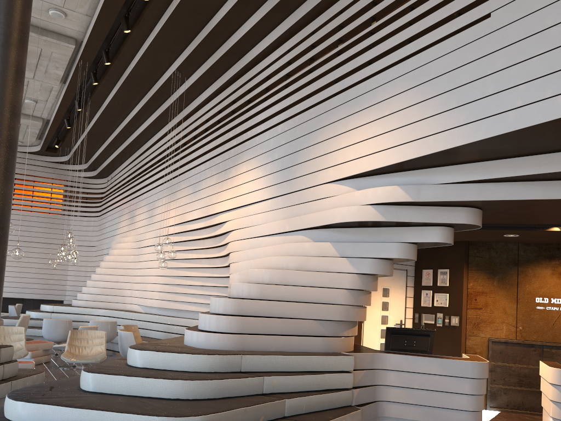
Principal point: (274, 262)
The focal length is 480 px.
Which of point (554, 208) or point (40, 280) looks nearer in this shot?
point (554, 208)

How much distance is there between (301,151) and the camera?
632cm

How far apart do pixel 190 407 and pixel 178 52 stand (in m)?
7.00

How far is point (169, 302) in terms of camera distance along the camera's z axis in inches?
423

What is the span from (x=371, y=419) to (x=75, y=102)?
1036cm

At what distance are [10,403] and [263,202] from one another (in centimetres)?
429

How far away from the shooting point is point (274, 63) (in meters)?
7.41

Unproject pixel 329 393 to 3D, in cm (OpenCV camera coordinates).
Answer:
(55, 132, 490)

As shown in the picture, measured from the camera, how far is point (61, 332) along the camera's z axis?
386 inches

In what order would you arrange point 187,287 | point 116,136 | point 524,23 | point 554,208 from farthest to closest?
point 116,136, point 187,287, point 554,208, point 524,23

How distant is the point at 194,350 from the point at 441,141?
3.04 m

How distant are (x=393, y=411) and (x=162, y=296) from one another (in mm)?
6711

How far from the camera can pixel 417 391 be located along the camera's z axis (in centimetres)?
544

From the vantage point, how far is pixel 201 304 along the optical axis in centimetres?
1004

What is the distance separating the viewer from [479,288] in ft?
24.3

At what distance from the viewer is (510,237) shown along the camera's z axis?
6.82m

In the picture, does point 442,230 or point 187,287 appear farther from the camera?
point 187,287

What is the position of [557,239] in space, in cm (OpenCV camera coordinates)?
(398, -32, 680)

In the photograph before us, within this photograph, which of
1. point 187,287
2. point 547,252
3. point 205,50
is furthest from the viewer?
point 187,287

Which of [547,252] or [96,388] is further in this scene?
[547,252]

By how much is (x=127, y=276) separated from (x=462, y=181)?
9.79 meters

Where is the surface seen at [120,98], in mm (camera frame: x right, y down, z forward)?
(-3510, -3743, 11003)

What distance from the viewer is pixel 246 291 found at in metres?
5.43
